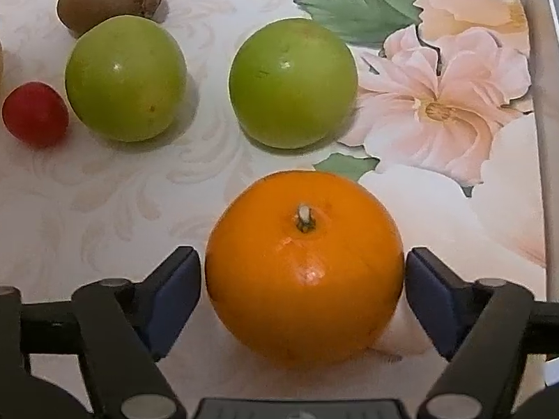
The orange at x=305, y=258 — how wide is it in reality? Measure in inches. No need to be exact. Use a full sentence.
Answer:
To grasp the orange at x=305, y=258, the gripper must open about 2 inches.
What depth would a depth sensor at the camera report for the orange at x=305, y=258? Measure in inches. No need to be exact. Use a full sentence.
Answer:
The camera depth at the orange at x=305, y=258 is 5 inches.
